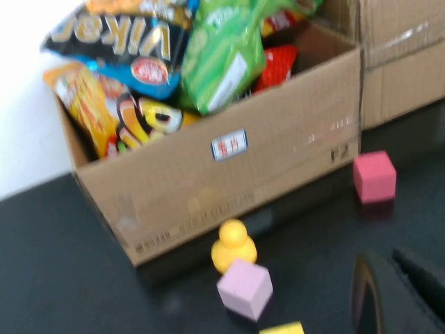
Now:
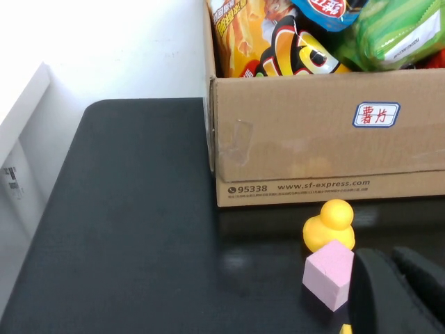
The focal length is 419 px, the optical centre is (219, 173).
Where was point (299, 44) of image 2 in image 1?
[142, 114]
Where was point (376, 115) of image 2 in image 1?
[230, 146]
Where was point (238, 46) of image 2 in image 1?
[94, 126]
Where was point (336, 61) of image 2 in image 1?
[180, 114]
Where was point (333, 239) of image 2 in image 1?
[236, 257]
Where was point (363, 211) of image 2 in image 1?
[258, 218]
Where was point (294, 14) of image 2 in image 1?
[128, 91]
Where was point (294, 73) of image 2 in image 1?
[149, 137]
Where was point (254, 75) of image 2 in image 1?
[116, 147]
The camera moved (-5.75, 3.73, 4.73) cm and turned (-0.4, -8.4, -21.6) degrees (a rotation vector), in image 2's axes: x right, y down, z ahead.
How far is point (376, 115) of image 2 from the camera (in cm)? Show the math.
Same point in image 1: (230, 146)
Lens distortion: small
With the camera's turn undone = (230, 146) rotated by (0.4, 8.4, 21.6) degrees = (301, 160)
Parallax in x = 301 - 376 = -75 px
Pixels from centre = 301 - 219 = 82 px
Depth = (focal length * move right - pixels from centre * move ahead) / parallax = (419 * (-5.75) - 82 * 4.73) / (-75) = (-2409.25 - 387.86) / (-75) = -2797.11 / (-75) = 37.3 cm
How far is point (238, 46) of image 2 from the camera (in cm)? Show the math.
Same point in image 1: (94, 126)
Lens distortion: small
With the camera's turn undone = (94, 126) rotated by (0.4, 8.4, 21.6) degrees = (183, 94)
Parallax in x = 183 - 238 = -55 px
Pixels from centre = 183 - 219 = -36 px
Depth = (focal length * move right - pixels from centre * move ahead) / parallax = (419 * (-5.75) - (-36) * 4.73) / (-55) = (-2409.25 - (-170.28)) / (-55) = -2238.97 / (-55) = 40.7 cm
